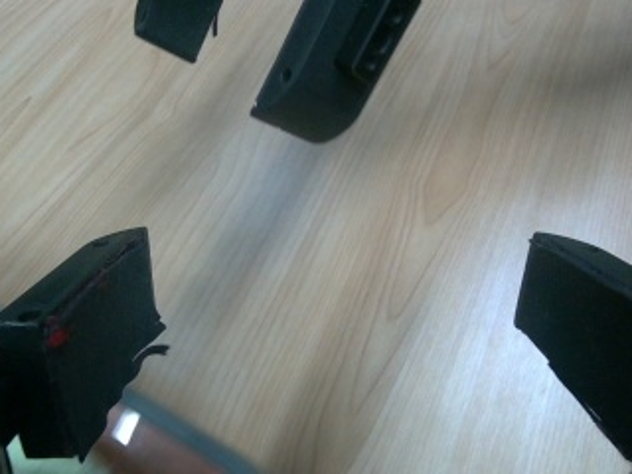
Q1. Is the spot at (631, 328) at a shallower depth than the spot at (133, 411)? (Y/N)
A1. Y

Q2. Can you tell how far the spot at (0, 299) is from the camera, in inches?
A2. approximately 8.9 in

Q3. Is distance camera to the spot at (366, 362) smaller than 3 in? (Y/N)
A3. N

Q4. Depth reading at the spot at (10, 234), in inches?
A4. approximately 9.6 in

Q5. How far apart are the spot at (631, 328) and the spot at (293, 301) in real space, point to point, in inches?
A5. approximately 6.6 in

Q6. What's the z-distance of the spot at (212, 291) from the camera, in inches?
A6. approximately 8.9 in

